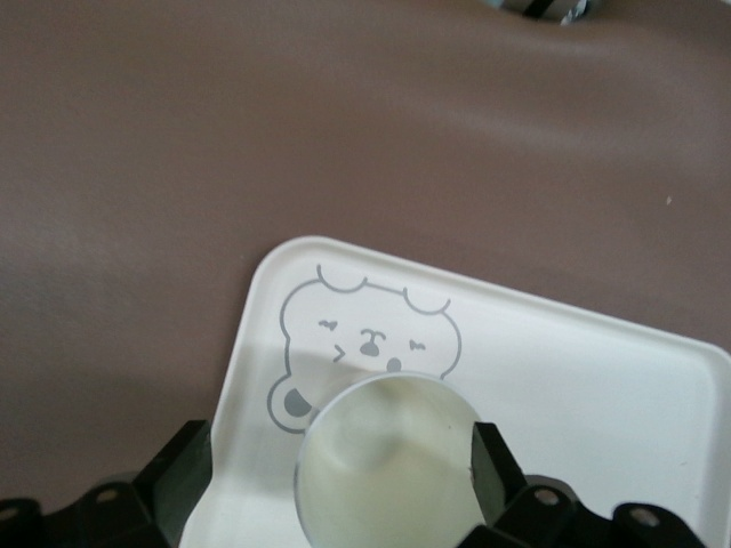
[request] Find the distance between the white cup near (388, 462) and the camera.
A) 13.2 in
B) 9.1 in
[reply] B
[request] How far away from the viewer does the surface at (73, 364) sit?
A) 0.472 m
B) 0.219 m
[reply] B
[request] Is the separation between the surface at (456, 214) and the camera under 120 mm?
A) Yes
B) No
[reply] B
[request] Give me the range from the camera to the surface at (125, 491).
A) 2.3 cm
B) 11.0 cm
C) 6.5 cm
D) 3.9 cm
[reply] B
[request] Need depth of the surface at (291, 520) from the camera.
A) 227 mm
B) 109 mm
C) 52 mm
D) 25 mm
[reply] A
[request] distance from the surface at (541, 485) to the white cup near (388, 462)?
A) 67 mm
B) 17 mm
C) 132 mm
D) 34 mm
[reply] C
